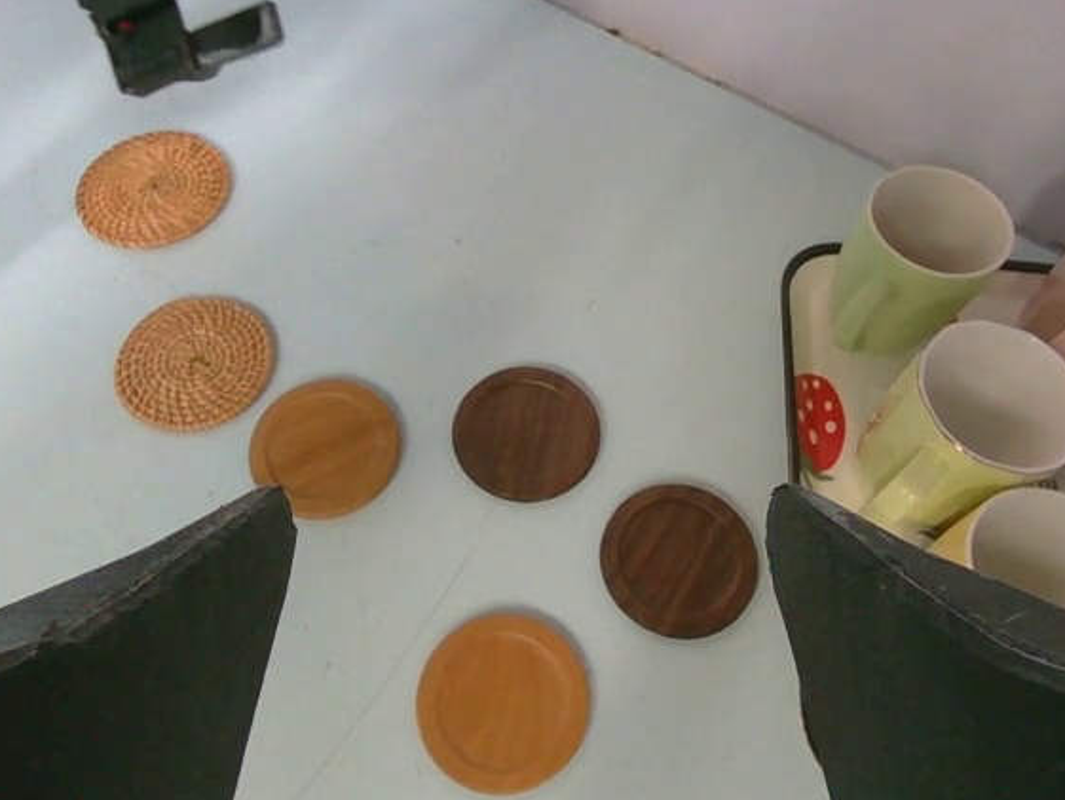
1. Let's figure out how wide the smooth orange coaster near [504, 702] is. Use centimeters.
9.1 cm
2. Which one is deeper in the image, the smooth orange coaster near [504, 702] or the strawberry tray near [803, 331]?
the strawberry tray
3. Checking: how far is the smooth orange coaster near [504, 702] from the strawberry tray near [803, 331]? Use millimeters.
303 mm
